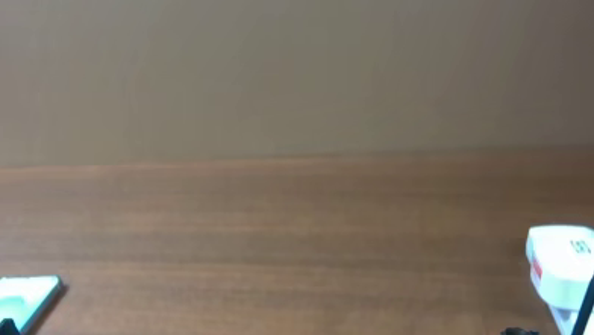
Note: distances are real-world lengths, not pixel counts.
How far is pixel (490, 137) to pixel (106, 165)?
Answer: That's roughly 51 cm.
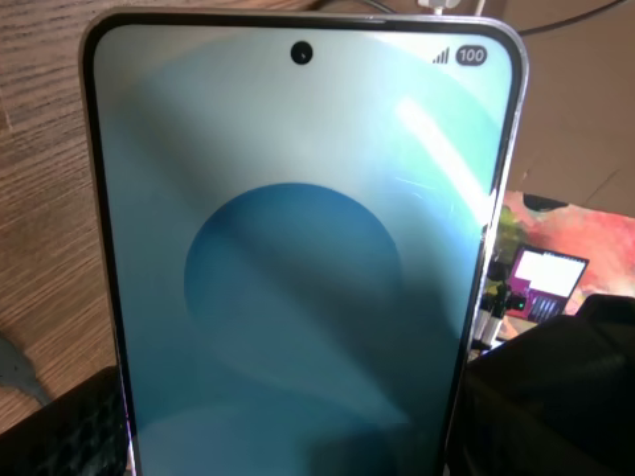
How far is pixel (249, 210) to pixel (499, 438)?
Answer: That's roughly 6 cm.
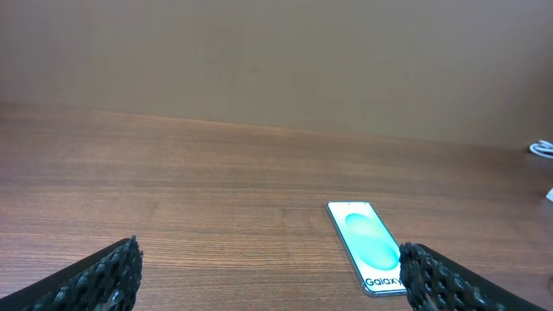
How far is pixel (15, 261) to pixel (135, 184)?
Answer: That's roughly 15 cm.
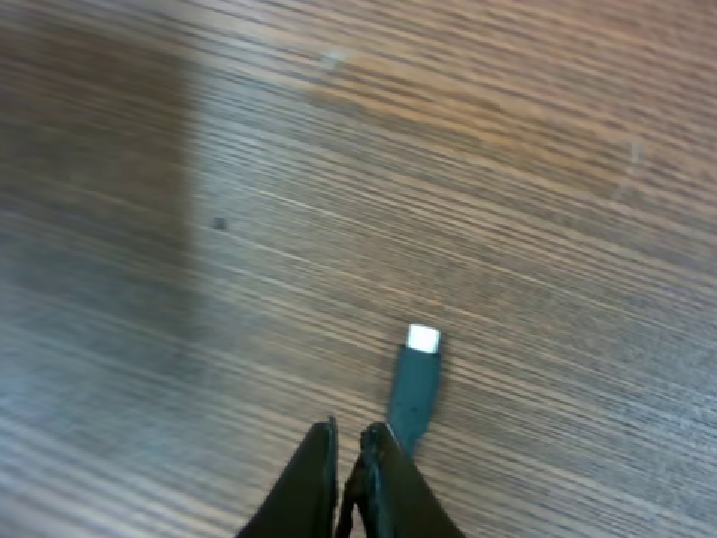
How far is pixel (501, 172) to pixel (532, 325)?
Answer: That's roughly 4 cm.
